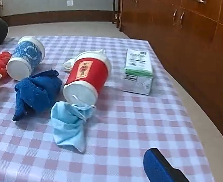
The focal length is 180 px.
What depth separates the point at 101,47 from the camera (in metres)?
0.51

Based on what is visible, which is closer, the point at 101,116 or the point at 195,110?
the point at 101,116

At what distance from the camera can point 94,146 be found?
21.8 centimetres

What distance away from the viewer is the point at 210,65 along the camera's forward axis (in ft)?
3.21

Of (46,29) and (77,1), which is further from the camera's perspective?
(77,1)

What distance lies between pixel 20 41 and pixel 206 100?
1087 mm

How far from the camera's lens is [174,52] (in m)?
1.32

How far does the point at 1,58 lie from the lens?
319mm

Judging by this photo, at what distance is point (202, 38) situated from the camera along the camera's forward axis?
101.5 cm

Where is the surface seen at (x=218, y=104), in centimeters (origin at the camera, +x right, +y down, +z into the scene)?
(65.7, 7.2, 93.7)

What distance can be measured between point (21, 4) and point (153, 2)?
6.136ft

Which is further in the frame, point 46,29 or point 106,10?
point 106,10

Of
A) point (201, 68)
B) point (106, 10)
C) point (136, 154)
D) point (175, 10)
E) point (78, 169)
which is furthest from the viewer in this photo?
point (106, 10)

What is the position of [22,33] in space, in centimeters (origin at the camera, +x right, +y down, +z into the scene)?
(-109.4, -74.0, 197.5)

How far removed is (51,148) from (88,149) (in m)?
0.05

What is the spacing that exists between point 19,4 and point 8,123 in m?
2.59

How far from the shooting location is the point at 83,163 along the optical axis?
194mm

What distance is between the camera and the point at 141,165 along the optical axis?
0.661ft

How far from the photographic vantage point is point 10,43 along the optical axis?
503mm

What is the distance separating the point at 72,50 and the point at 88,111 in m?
0.28

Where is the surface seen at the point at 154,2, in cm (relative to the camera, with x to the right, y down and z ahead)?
(42.4, -78.3, 145.7)

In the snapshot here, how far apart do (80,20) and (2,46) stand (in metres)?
2.29

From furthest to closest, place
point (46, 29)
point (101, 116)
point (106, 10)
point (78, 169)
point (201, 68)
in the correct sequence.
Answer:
point (106, 10) > point (46, 29) > point (201, 68) > point (101, 116) > point (78, 169)
